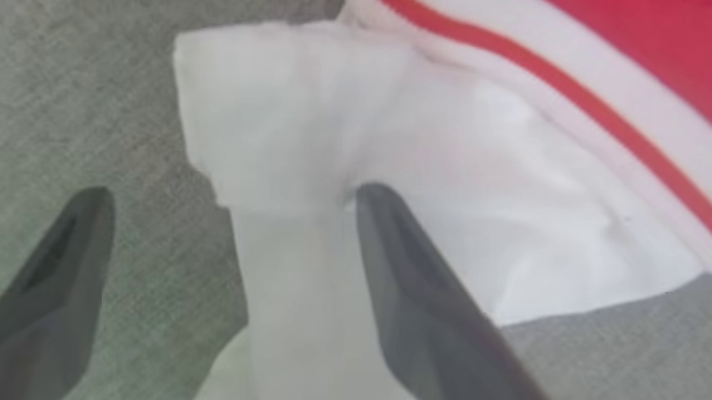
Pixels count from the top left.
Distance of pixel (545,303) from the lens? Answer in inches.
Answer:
5.4 in
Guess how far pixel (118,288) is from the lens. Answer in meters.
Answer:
0.120 m
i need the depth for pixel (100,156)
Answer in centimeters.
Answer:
11.3 cm
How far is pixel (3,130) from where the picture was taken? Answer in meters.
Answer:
0.107 m
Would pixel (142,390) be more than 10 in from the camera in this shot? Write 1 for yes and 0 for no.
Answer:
0
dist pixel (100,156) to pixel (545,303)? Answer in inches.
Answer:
3.7 in
